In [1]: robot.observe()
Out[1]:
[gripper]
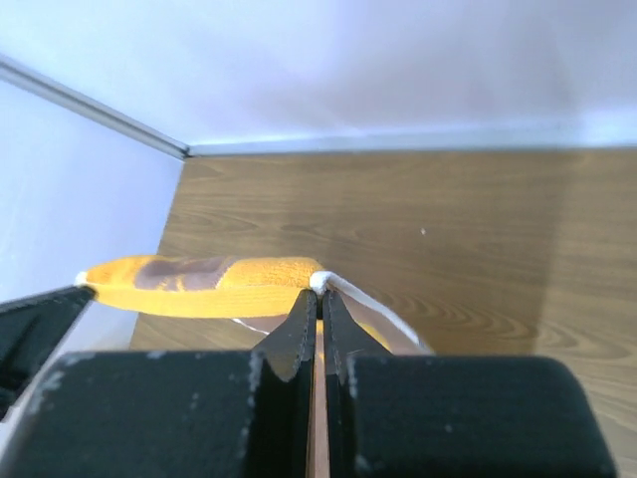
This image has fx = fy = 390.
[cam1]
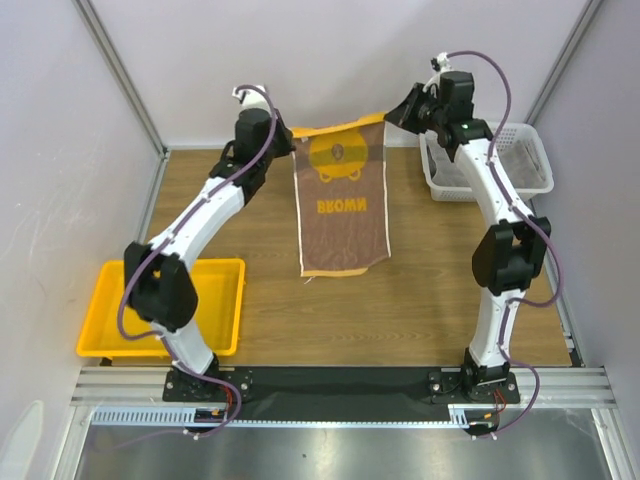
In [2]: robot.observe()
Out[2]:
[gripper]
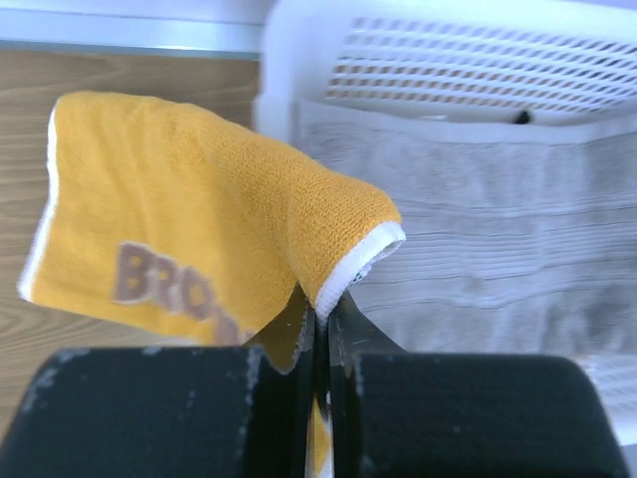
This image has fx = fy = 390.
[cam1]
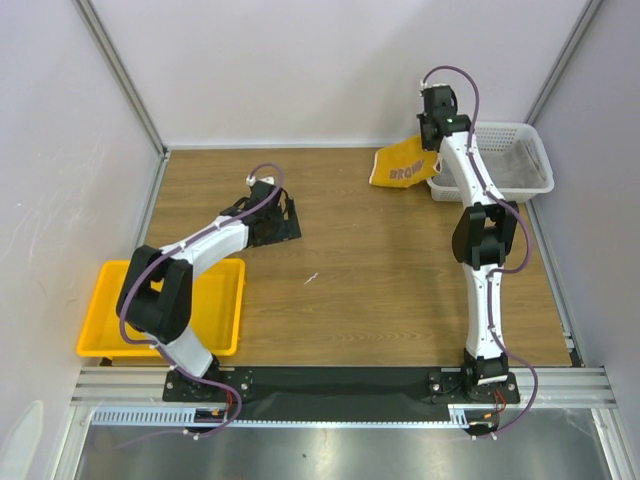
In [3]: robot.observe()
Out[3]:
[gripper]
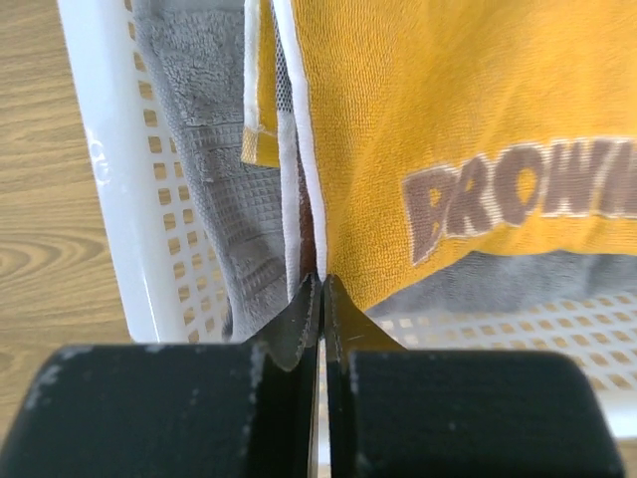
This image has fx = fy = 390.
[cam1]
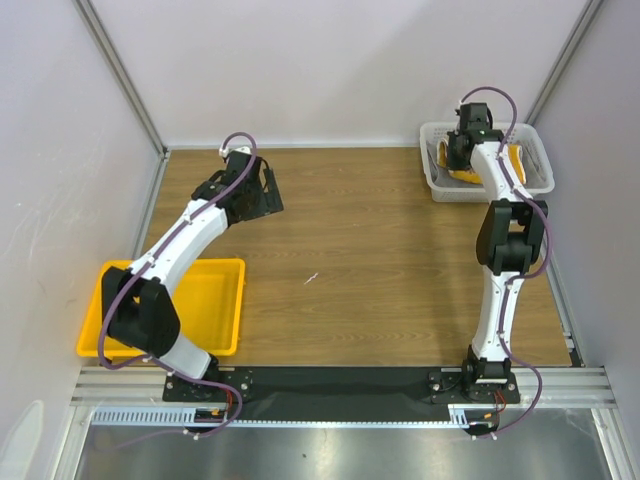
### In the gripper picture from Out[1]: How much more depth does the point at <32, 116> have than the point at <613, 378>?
13in

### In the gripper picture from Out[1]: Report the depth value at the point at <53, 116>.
26in

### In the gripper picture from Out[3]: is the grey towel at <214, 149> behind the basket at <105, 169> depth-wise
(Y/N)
Y

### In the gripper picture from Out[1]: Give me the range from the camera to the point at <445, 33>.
12in

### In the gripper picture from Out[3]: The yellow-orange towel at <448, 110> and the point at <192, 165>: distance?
5in

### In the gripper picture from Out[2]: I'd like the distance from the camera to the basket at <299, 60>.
9in

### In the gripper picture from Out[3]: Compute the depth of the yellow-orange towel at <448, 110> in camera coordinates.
7in

